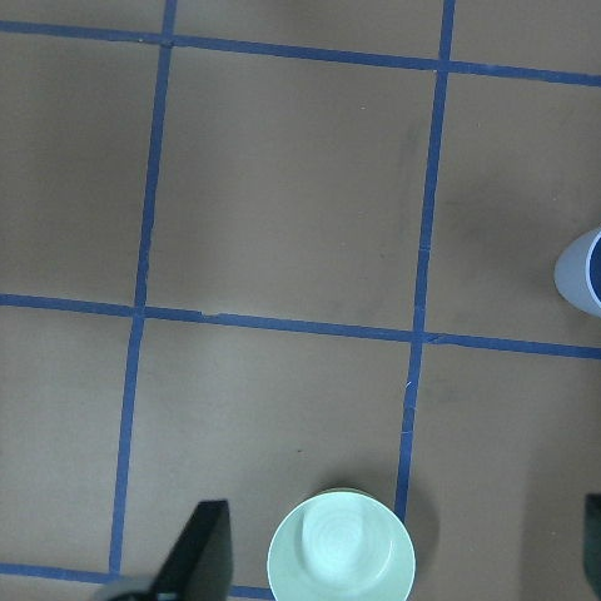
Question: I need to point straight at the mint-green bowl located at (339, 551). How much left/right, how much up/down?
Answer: left: 3.2 cm and down: 19.5 cm

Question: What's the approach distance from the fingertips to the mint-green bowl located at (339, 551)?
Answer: 33.5 cm

